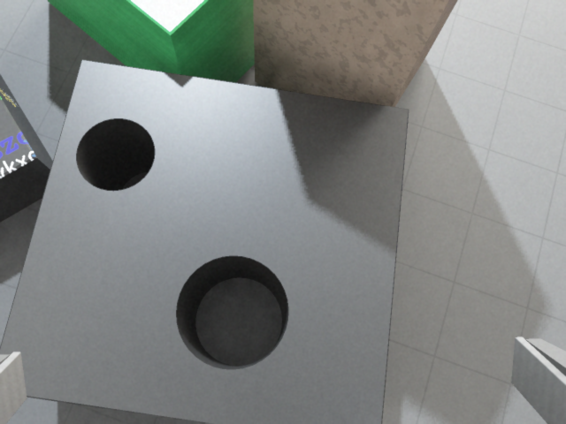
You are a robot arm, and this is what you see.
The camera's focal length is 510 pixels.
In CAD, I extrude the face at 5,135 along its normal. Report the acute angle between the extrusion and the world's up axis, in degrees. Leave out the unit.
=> 0
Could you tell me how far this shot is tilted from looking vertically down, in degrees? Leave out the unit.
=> 16
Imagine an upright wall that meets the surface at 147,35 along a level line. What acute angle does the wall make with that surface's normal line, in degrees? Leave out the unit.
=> 90
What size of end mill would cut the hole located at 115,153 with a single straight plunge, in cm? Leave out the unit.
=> 3
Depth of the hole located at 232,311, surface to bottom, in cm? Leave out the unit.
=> 6
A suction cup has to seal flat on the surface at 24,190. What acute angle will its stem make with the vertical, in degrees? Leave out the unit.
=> 90
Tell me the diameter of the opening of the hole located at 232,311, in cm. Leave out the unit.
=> 4
